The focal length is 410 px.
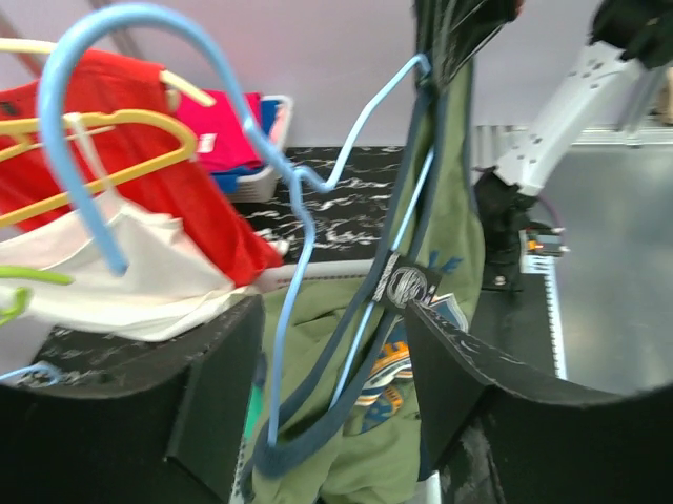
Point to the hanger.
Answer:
[54, 137]

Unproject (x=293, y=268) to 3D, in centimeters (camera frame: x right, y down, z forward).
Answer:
(-6.6, 1.9, 61.8)

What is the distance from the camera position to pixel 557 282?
2.108 ft

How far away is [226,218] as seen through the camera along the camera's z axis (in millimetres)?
514

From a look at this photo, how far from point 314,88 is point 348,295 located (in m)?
0.562

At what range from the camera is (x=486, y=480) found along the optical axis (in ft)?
0.234

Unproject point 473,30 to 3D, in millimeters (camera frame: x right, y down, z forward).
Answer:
(88, -145, 262)

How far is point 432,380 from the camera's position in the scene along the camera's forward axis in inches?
4.23

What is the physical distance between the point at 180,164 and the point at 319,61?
517 mm

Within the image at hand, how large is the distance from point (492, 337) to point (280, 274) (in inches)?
12.98

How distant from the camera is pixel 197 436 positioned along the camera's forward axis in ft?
0.293

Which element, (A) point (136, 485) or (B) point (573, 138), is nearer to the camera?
(A) point (136, 485)

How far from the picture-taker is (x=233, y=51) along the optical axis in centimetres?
85.4

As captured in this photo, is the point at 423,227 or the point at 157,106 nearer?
the point at 423,227

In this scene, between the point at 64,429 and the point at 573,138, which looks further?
the point at 573,138

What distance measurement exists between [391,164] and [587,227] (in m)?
0.384

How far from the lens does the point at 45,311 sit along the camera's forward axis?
51.4 cm

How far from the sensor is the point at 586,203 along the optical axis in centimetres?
72.3
